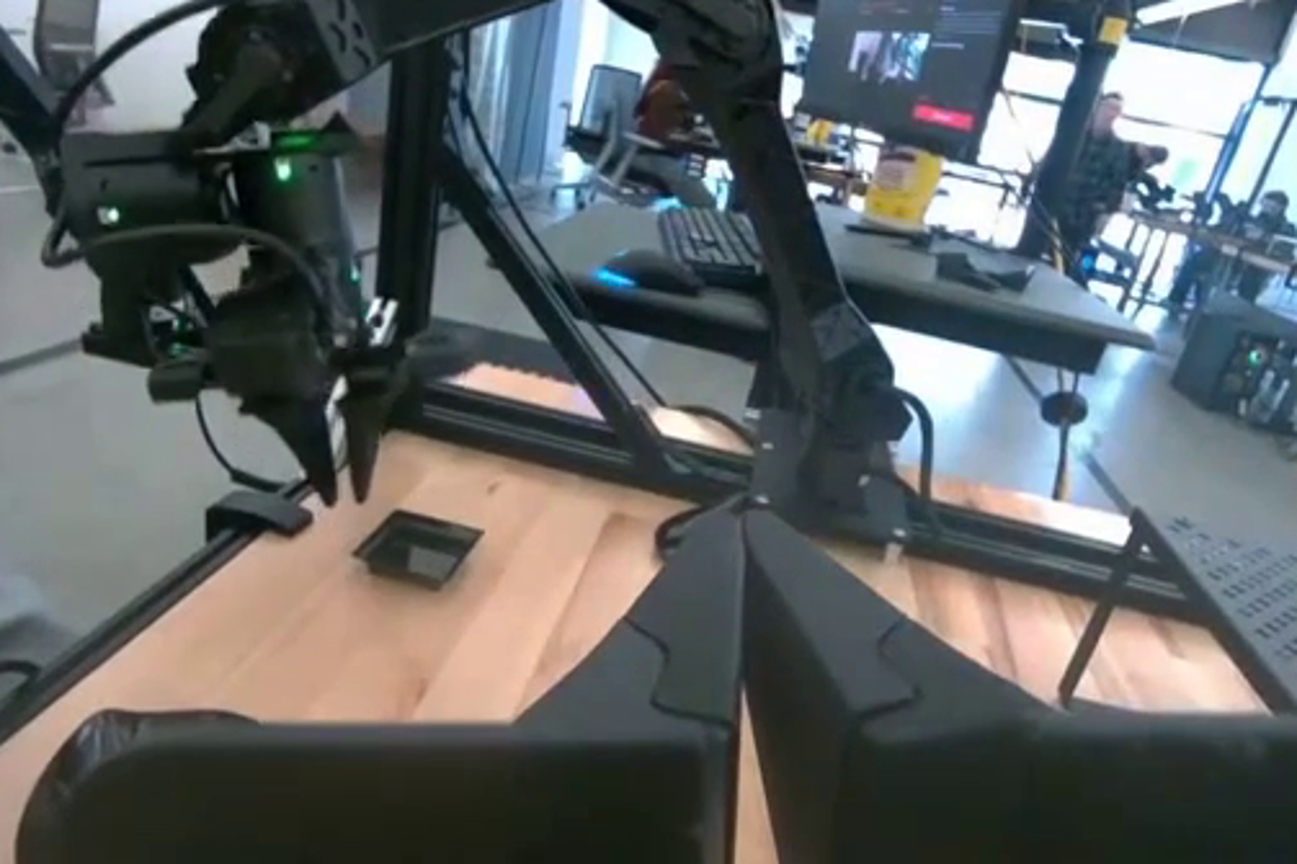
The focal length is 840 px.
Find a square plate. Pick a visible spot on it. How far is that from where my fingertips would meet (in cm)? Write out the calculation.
Where the fingertips would meet: pixel (744, 546), depth ≈ 10.9 cm
Square plate: pixel (419, 550), depth ≈ 52.2 cm
Forward = object depth − fingertip depth = 52.2 − 10.9 = 41.3 cm
Right of the fingertips ≈ -16.3 cm
Down from the fingertips ≈ 7.3 cm
Total distance = √(forward² + right² + down²) = √(41.3² + (-16.3)² + 7.3²) = 45.0 cm
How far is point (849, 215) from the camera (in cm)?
133.7
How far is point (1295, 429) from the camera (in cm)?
402.5
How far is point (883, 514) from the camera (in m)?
0.652
